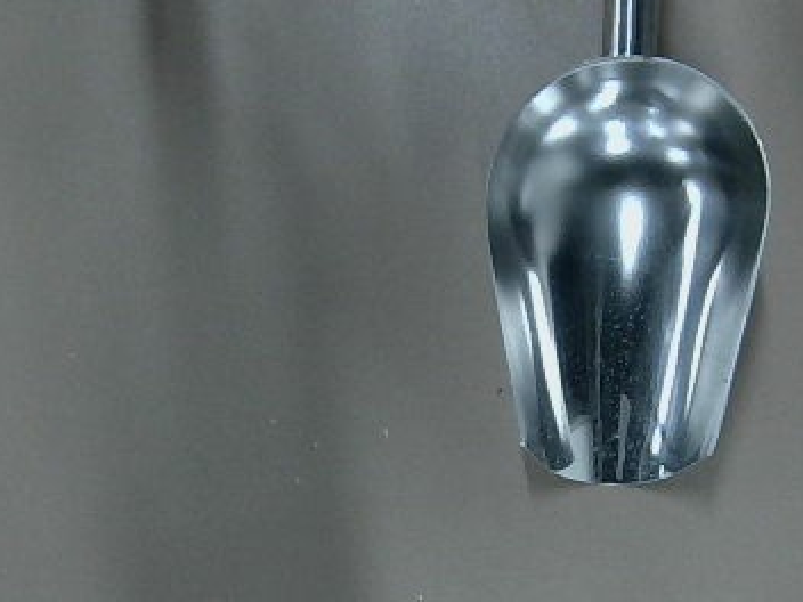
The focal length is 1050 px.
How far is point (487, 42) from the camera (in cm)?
40.5
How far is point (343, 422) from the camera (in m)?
0.401
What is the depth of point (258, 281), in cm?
40.5
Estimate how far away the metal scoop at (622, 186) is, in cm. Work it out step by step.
Physical span ≈ 9.5 cm
Edge pixels: (489, 186), (769, 186)
Apparent span = 769 − 489 = 280 px
Depth = focal length × physical span / apparent span = 1050 × 9.5 / 280 = 35.6 cm
